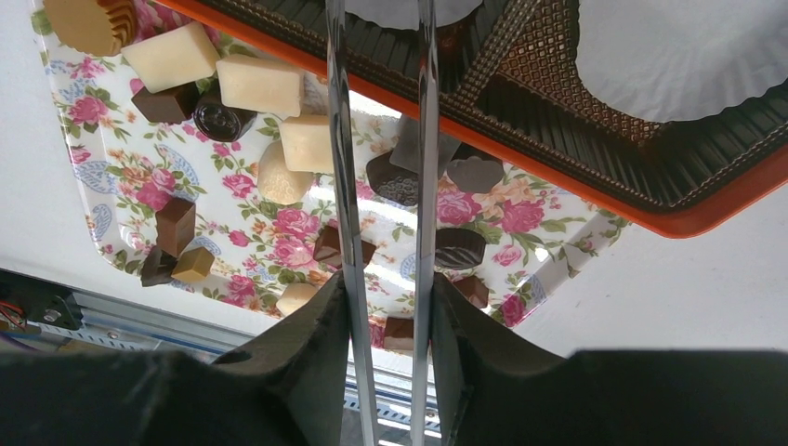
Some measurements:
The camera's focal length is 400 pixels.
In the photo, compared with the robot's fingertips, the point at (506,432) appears lower.
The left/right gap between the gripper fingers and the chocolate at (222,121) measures 0.082 metres left.
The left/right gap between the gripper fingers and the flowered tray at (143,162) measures 0.148 metres left.
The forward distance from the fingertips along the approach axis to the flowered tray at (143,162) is 0.099 metres.
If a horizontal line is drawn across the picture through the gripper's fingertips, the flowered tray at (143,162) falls above it.
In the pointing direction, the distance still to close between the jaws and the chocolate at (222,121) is 0.081 metres.
